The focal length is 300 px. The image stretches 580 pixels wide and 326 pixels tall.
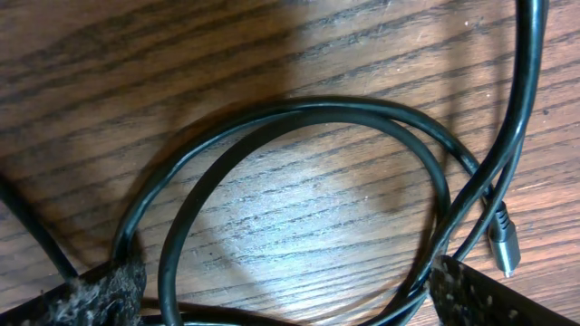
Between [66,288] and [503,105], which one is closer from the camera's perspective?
[66,288]

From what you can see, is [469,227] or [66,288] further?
[469,227]

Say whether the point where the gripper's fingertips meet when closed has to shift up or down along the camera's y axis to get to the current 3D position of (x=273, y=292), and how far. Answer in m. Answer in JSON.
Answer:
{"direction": "down", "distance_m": 0.018}

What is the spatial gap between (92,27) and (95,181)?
0.042m

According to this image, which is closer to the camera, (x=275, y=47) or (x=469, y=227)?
(x=275, y=47)

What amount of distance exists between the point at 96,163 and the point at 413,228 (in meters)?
0.110

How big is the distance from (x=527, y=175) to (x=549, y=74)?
38 millimetres

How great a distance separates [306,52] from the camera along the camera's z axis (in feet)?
0.255

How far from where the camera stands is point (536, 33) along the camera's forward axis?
71mm

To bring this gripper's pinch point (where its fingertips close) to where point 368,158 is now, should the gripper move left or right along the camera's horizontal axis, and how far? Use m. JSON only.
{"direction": "right", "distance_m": 0.026}

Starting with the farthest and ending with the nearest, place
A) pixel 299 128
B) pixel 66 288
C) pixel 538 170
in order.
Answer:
pixel 538 170 > pixel 299 128 > pixel 66 288

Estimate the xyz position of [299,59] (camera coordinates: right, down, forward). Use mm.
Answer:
(2, -28, 78)

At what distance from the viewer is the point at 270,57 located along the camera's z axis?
77 millimetres

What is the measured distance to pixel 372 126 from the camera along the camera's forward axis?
0.089 metres

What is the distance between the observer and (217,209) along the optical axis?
96 mm

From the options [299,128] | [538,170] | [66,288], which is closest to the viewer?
[66,288]

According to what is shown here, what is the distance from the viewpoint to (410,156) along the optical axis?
0.098 metres

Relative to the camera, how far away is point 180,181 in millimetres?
89

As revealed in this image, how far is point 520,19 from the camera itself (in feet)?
0.236

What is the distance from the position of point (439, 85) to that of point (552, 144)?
0.181 feet

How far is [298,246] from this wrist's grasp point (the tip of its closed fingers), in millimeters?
15

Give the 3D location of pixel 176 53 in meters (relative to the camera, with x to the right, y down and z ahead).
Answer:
(-0.029, -0.027, 0.073)

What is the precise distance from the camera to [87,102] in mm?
75

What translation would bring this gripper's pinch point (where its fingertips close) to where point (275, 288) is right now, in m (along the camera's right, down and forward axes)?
(-0.005, 0.016, 0.022)

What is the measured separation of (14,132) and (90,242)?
0.039m

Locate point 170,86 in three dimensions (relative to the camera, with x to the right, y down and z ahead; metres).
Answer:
(-0.031, -0.020, 0.077)

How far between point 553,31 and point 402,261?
0.092 m
